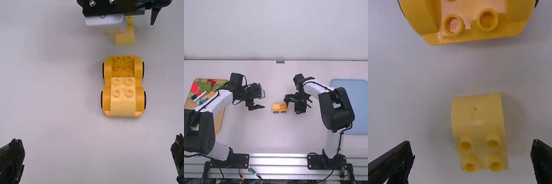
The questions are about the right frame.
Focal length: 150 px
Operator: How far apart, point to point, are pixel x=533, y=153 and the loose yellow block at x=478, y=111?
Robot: around 1.7 inches
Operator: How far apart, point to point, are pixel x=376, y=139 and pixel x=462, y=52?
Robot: around 4.1 inches
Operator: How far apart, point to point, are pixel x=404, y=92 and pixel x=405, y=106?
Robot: around 0.4 inches
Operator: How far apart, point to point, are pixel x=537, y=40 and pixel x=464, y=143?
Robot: around 2.8 inches
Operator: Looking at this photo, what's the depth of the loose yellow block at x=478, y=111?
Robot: around 3.3 inches
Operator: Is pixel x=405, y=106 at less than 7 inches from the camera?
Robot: yes
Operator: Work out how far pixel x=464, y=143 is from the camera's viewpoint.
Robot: around 3.2 inches
